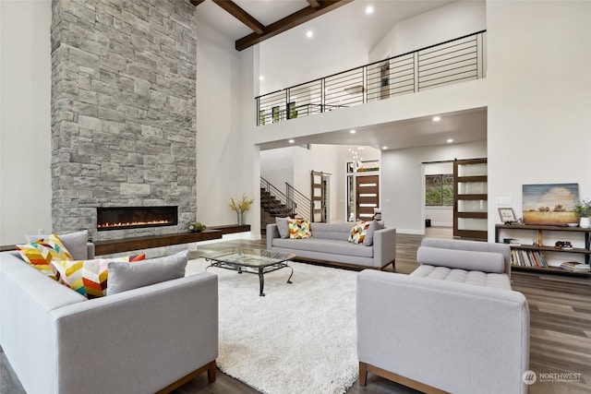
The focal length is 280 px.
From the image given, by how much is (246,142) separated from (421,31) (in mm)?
5271

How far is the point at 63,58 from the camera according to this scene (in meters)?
4.56

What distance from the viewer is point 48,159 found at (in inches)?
188

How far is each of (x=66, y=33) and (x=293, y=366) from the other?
19.4 ft

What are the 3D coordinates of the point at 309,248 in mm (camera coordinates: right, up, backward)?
(250, -905, -4953)

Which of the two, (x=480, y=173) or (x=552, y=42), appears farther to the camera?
(x=480, y=173)

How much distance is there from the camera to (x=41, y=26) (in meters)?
4.76

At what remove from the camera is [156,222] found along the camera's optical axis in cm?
588

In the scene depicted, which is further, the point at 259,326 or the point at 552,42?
the point at 552,42

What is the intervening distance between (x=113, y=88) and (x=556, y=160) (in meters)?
7.45

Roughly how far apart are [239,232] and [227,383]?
6.14m

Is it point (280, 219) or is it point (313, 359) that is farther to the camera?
point (280, 219)

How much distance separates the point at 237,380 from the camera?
179cm

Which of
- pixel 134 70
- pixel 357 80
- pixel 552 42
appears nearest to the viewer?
pixel 552 42

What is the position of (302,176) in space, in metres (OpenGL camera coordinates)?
(0.28, 0.81, -11.31)

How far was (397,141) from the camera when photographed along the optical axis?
7.89 m

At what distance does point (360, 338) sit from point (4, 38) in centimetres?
652

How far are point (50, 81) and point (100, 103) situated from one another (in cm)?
84

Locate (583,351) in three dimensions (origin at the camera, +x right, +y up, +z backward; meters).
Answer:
(2.16, -1.16, -2.13)

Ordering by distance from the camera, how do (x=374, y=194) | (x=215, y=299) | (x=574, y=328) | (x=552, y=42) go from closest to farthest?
(x=215, y=299)
(x=574, y=328)
(x=552, y=42)
(x=374, y=194)

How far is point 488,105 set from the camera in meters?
4.77

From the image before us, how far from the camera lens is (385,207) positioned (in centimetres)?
930

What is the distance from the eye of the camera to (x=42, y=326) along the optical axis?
1238 millimetres
